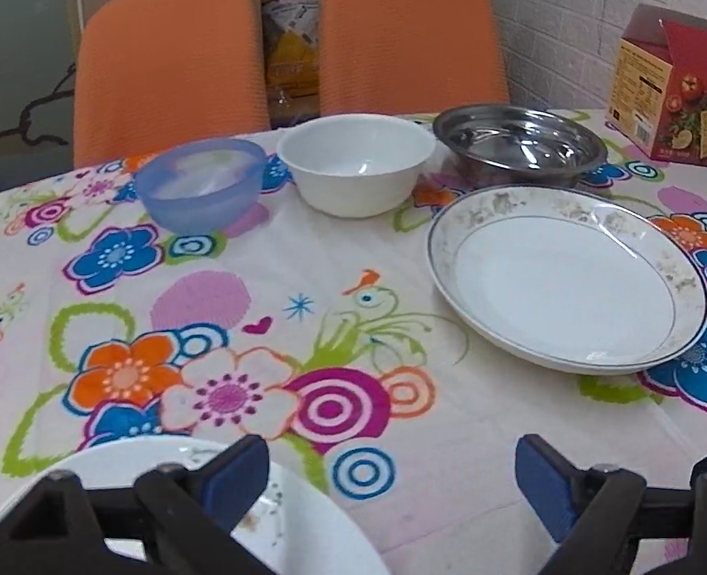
Input: What's the distance from my viewpoint to pixel 35,415, in inches? No need to be exact.
Output: 9 inches
Input: What's the depth of pixel 694,272 in this frame, in inches? No need to be exact.
Output: 10 inches
Input: What is the Euclidean distance between pixel 671,155 and pixel 559,321, in inches? No need to be exact.
Output: 13 inches
